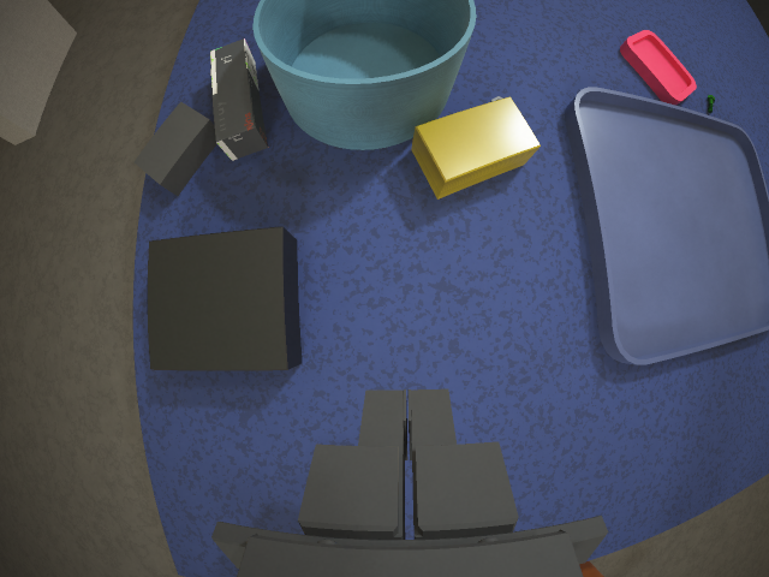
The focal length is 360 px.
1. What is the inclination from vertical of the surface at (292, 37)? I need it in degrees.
2
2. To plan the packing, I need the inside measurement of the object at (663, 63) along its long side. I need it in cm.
7
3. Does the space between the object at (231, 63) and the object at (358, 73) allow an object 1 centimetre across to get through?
Yes.
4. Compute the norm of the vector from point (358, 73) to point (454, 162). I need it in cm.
11
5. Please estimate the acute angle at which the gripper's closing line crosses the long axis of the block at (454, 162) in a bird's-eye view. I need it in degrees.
25
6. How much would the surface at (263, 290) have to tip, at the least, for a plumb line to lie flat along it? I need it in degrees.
90
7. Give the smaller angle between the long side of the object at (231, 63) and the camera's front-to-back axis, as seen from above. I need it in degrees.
18
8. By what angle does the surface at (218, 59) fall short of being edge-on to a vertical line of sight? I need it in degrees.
89
